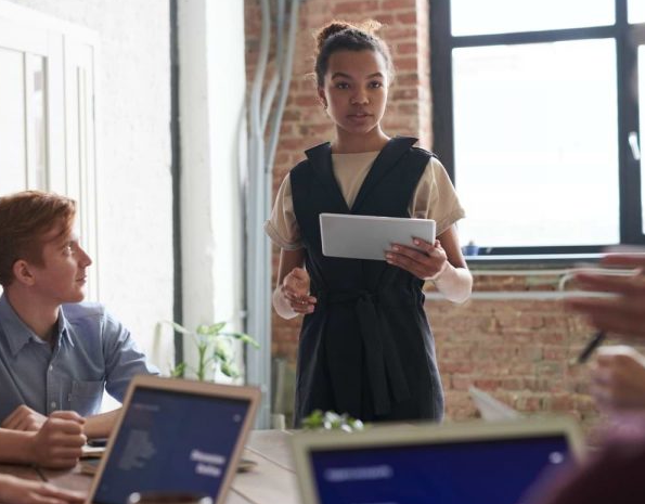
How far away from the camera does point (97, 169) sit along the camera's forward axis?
175 inches

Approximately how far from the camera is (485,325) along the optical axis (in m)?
5.35

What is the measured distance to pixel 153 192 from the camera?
5.00 m

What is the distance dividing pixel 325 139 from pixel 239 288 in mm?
869

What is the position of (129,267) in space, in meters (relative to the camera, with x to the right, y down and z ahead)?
(-0.84, 0.07, 4.76)

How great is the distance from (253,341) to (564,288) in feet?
4.94

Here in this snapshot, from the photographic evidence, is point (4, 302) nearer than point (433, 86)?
Yes

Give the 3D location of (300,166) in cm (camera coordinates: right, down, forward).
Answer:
(-6, -23, 302)

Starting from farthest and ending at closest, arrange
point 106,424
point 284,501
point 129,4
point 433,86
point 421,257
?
point 433,86 > point 129,4 > point 421,257 > point 106,424 > point 284,501

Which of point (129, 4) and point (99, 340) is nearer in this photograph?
point (99, 340)

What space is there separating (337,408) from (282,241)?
47cm

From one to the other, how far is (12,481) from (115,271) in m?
3.01

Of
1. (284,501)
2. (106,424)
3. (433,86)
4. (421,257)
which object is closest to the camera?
(284,501)

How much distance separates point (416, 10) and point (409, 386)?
2.98 m

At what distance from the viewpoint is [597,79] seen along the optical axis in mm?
5501

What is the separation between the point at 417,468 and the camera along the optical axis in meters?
1.10

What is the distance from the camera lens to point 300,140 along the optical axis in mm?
5603

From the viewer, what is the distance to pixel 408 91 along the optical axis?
17.8ft

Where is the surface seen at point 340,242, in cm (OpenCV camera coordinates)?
(5, -2, 275)

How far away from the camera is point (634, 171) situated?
5.39m

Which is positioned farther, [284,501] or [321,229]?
[321,229]

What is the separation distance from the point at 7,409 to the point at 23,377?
8 centimetres

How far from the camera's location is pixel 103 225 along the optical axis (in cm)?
452
